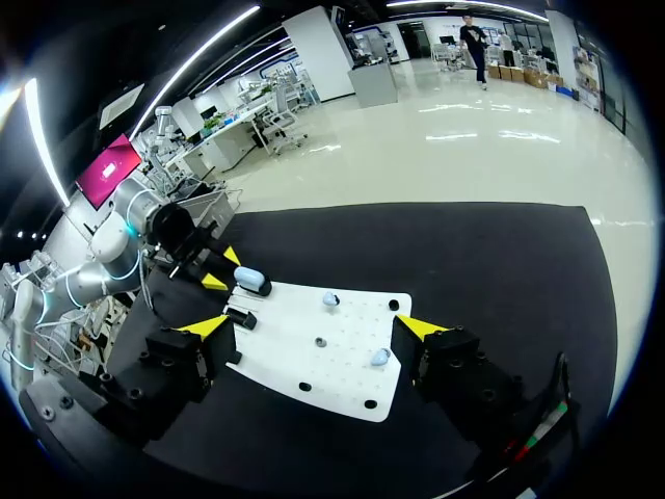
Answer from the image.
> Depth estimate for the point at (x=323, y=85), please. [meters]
about 4.384 m
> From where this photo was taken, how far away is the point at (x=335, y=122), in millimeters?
about 3317 mm
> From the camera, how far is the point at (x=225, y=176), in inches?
about 139.6 in
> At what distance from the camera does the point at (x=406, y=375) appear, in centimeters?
about 19.5 cm
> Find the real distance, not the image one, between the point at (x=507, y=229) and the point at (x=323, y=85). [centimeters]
about 563.3 cm
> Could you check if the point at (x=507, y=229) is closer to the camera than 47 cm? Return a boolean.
true
